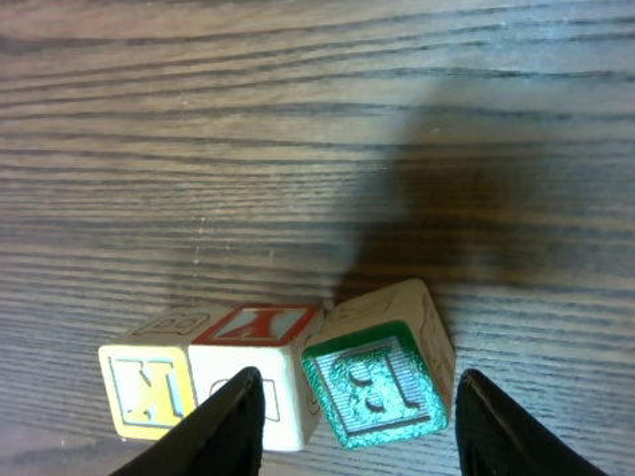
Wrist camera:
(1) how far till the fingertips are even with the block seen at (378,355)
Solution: 0.009 metres.
